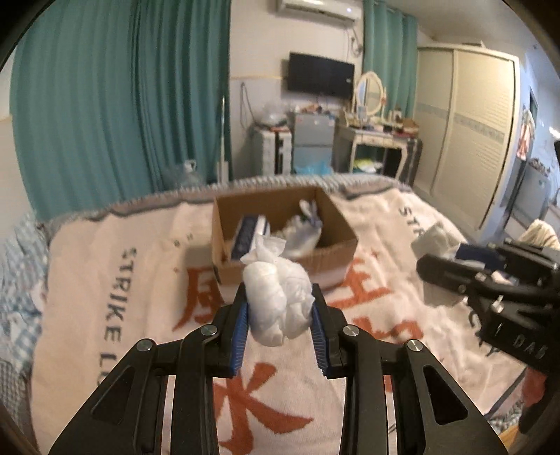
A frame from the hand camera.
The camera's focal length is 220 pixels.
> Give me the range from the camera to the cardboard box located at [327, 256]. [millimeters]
300 millimeters
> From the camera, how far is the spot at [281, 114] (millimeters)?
1687 millimeters
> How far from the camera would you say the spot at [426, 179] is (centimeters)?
215.7 centimeters
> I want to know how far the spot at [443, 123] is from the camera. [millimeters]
1662 millimeters
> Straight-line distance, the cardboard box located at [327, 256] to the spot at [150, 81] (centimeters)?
223.9 centimeters
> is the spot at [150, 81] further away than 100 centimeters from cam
yep
